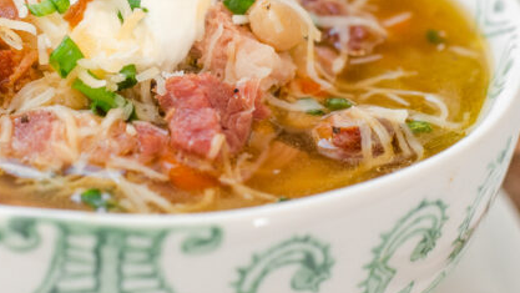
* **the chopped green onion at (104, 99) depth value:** 28 centimeters.
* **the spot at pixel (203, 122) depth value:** 27 centimeters.
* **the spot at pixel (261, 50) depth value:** 29 centimeters.
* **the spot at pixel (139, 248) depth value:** 24 centimeters.
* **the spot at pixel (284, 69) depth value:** 30 centimeters.
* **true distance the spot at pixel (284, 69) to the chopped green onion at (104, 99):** 4 centimeters.
